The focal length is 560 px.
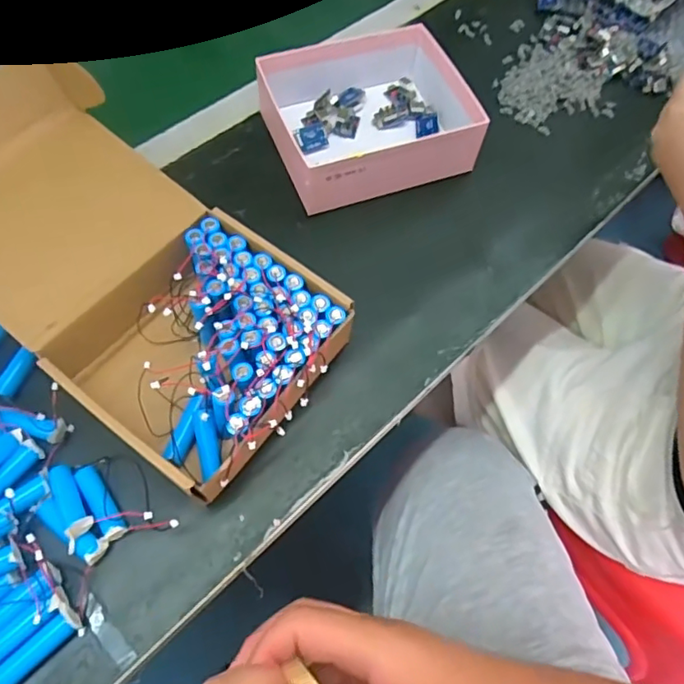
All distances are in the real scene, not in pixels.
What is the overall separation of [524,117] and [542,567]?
1.382 feet

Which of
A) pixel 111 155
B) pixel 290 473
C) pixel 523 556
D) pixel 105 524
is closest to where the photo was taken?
pixel 105 524

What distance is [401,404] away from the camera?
0.413m

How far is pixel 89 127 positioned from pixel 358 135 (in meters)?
0.234

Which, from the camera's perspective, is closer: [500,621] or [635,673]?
[500,621]

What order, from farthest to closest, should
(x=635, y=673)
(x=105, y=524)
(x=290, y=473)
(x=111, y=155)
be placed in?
(x=635, y=673) > (x=111, y=155) > (x=290, y=473) > (x=105, y=524)

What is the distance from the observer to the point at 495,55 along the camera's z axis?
58.6 centimetres

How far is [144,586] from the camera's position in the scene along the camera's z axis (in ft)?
1.155

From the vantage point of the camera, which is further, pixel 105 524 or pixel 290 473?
pixel 290 473

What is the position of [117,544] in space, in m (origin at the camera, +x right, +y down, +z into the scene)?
(-0.145, 0.131, 0.360)

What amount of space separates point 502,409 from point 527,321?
4.92 inches

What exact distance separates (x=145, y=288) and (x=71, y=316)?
57 mm

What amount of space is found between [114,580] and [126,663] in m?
0.048

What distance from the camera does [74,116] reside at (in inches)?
17.42

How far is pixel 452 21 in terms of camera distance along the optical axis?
2.007 ft

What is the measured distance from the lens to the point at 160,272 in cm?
42.2

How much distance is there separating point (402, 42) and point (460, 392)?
1.255 feet

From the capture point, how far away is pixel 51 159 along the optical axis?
17.11 inches

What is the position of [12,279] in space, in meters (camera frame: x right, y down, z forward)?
(-0.229, -0.044, 0.389)

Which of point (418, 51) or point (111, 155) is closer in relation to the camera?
point (111, 155)

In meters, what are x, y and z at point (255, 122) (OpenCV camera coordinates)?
(-0.082, -0.208, 0.531)

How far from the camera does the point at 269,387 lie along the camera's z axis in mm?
359

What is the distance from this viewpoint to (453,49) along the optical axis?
585 mm
